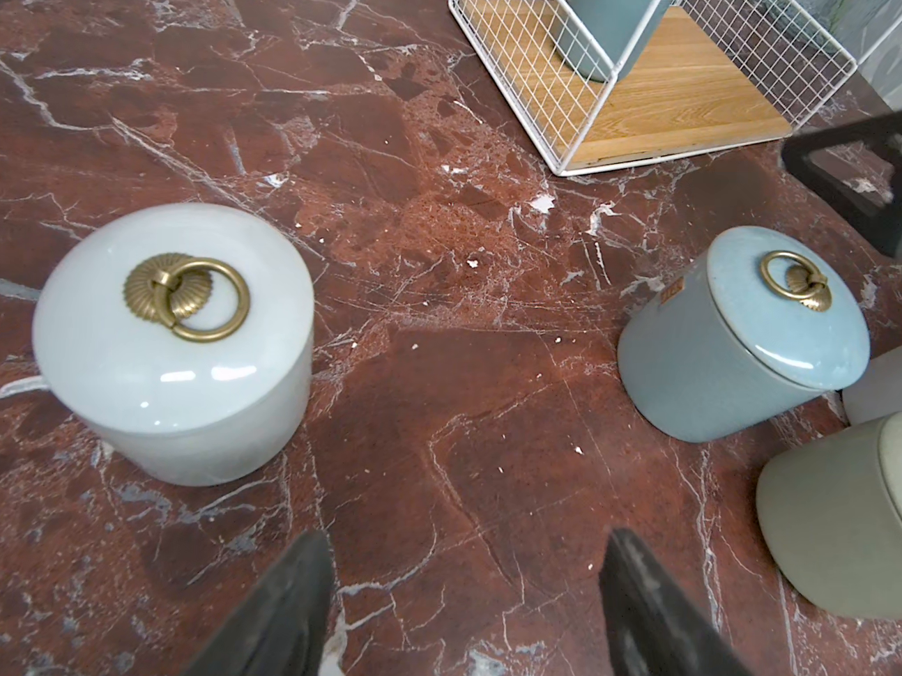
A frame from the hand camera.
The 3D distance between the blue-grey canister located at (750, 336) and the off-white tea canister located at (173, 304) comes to 8 inches.
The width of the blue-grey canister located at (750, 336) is 3 inches.
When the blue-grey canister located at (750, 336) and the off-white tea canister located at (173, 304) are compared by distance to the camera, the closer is the off-white tea canister.
